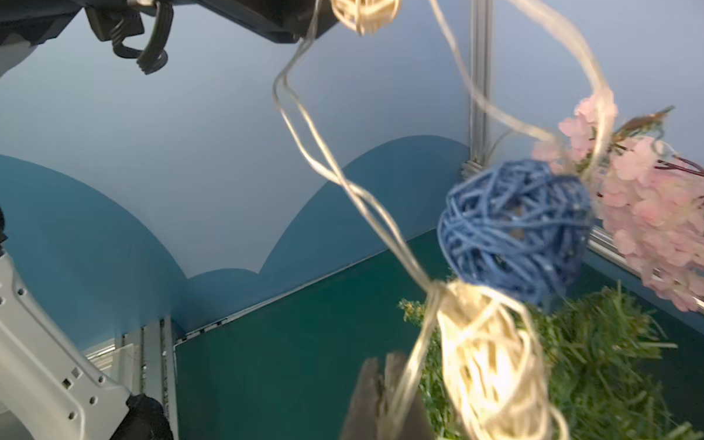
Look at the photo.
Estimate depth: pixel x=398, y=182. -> Approx. 88.3cm
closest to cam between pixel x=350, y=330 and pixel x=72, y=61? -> Pixel x=72, y=61
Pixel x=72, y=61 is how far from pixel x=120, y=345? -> Approx. 44.8cm
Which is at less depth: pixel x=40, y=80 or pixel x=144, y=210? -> Pixel x=40, y=80
